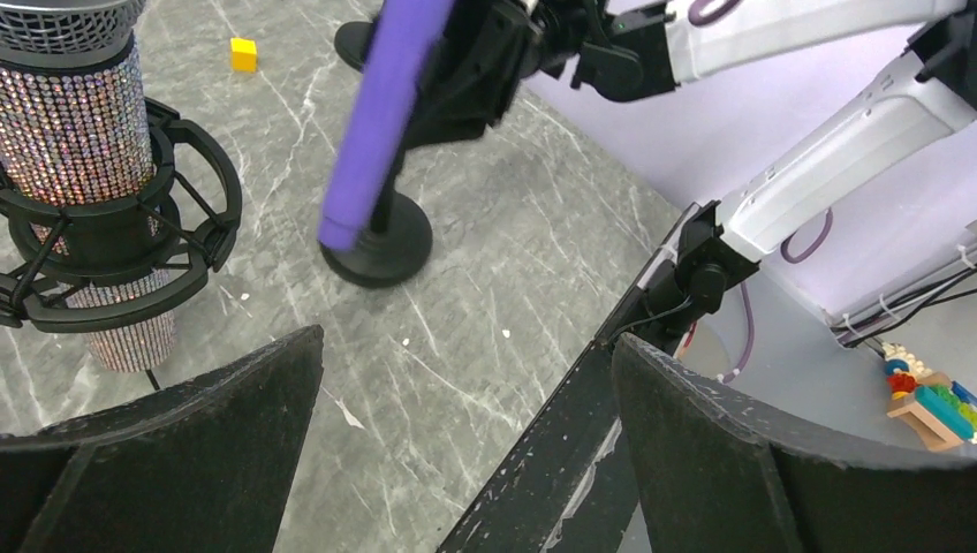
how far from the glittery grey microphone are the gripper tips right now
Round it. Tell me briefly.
12cm away.
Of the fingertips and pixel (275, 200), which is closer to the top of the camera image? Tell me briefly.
Pixel (275, 200) is nearer the top of the camera image than the fingertips.
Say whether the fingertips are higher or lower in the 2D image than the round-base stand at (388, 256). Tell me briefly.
The fingertips are lower in the 2D image.
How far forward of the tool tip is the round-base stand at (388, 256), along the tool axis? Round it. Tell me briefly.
Looks like 24cm.
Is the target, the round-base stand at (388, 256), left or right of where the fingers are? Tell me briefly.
Should be left.
